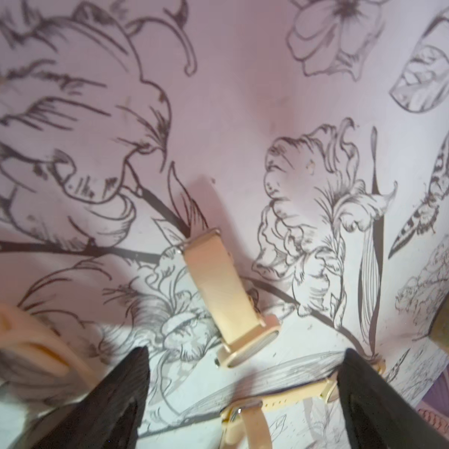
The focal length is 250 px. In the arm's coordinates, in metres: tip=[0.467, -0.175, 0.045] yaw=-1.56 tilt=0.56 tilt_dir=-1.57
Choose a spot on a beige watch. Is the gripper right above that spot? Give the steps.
Beige watch: at (248, 331)
Spot straight below the gripper: (232, 341)
Gap right in the image ≈ 0.007 m
Gap up in the image ≈ 0.002 m
Image right, in the arm's axes = (cos(yaw), sin(yaw)) = (cos(-1.56), sin(-1.56)) = (0.011, -1.000)
Image up, in the arm's axes = (-sin(yaw), cos(yaw)) = (1.000, 0.011)
Move = gap right × image right + gap up × image up = 0.007 × (0.011, -1.000) + 0.002 × (1.000, 0.011) = (0.002, -0.007) m
New position = tip + move = (0.467, -0.175) + (0.002, -0.007) = (0.469, -0.182) m
Length of the move = √(0.002² + (-0.007)²) = 0.007 m
Lined up (within 0.02 m)? 0.007 < 0.02, so yes
